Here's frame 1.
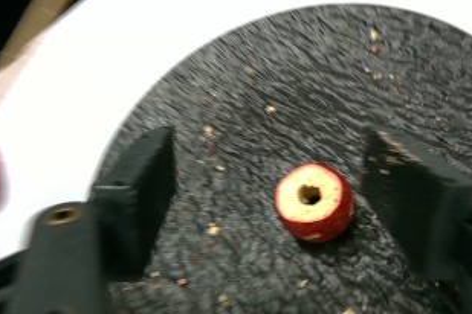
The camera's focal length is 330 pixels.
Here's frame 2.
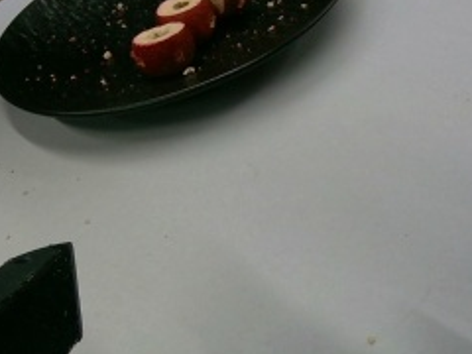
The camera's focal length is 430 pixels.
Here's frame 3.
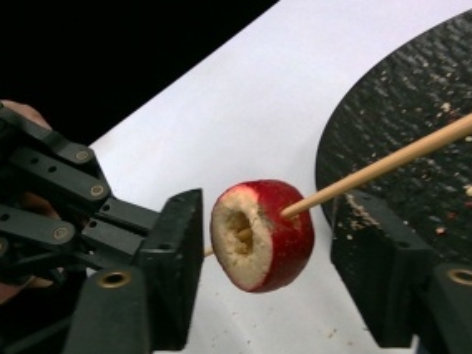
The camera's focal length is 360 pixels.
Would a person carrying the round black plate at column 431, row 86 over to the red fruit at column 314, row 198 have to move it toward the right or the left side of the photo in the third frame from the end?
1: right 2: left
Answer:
2
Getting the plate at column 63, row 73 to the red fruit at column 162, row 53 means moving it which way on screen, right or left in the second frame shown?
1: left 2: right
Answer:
2
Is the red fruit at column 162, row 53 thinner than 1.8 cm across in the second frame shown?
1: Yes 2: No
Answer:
2
